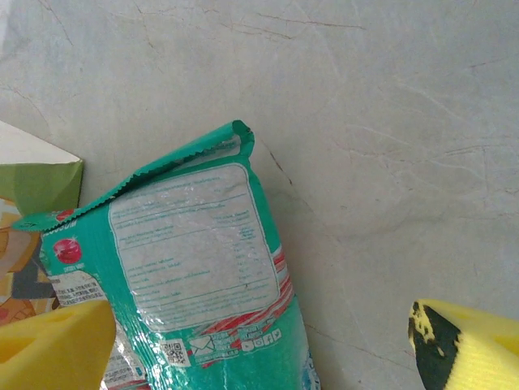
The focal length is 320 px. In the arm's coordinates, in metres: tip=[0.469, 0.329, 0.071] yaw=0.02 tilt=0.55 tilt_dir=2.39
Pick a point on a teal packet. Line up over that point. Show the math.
Teal packet: at (179, 245)
Where the gripper would land: (298, 276)
Error right in the image ≈ -0.038 m
Error up in the image ≈ 0.014 m
Image right, in the arm's axes = (cos(yaw), sin(yaw)) = (cos(0.02), sin(0.02)) = (1.000, 0.020)
Image up, in the arm's axes = (-sin(yaw), cos(yaw)) = (-0.020, 1.000)
Move = error right × image right + error up × image up = -0.038 × (1.000, 0.020) + 0.014 × (-0.020, 1.000) = (-0.038, 0.013) m
New position = tip + move = (0.469, 0.329) + (-0.038, 0.013) = (0.431, 0.342) m
Distance to move = √((-0.038)² + 0.013²) = 0.040 m
Already lined up (within 0.02 m)? 0.040 ≥ 0.02, so no
